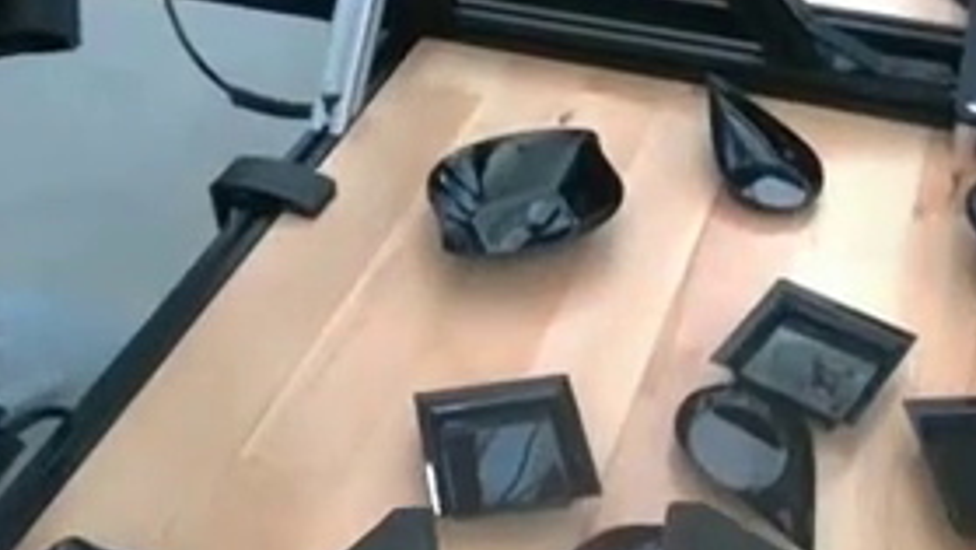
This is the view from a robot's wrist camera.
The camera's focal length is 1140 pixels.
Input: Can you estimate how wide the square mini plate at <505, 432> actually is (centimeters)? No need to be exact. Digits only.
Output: 6
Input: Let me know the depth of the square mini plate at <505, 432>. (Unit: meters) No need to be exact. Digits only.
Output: 0.44
